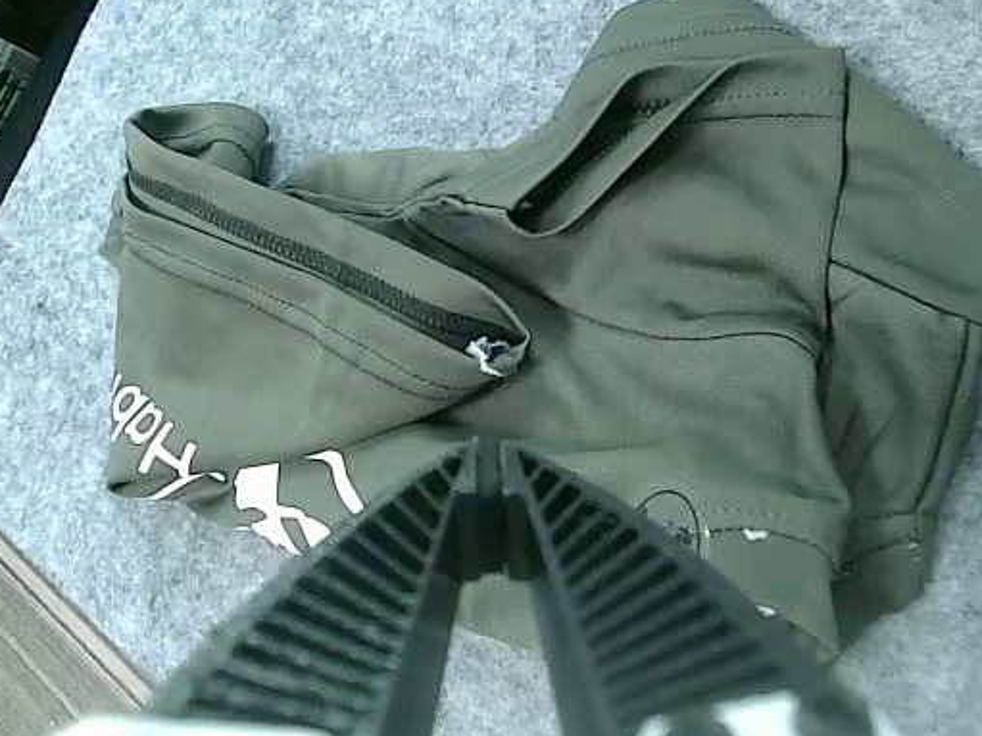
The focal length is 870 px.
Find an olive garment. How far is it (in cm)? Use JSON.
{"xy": [719, 289], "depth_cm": 23.5}
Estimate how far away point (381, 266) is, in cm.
25.0
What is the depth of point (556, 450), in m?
0.237
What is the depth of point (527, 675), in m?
0.247
